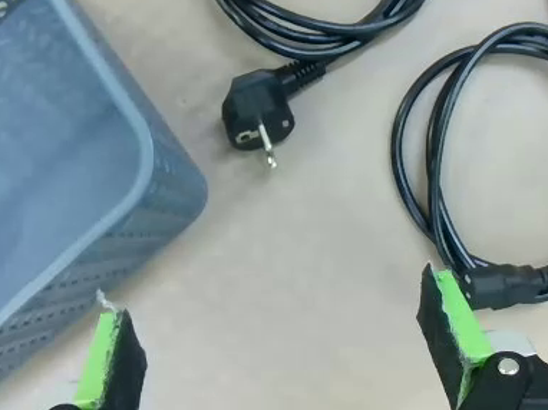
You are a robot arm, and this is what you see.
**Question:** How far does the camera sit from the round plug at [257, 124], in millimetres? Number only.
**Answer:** 268

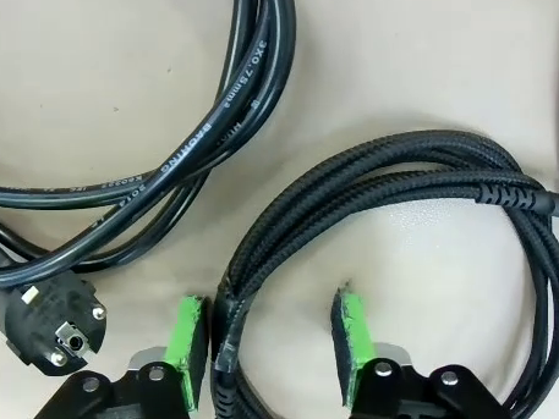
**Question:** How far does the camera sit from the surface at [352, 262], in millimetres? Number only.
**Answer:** 154

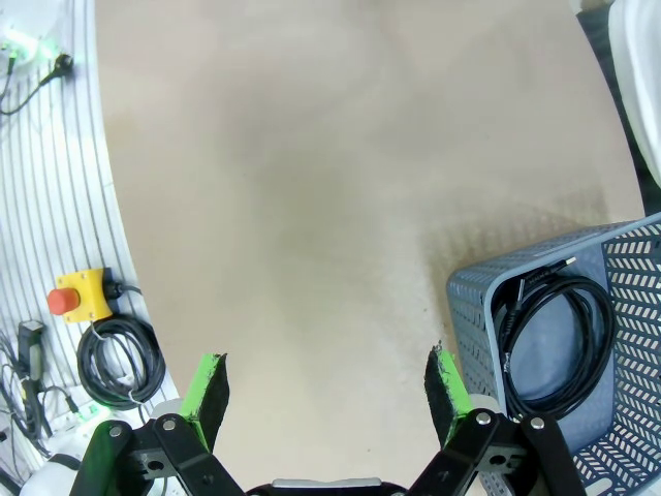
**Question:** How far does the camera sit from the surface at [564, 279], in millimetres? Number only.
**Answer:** 321

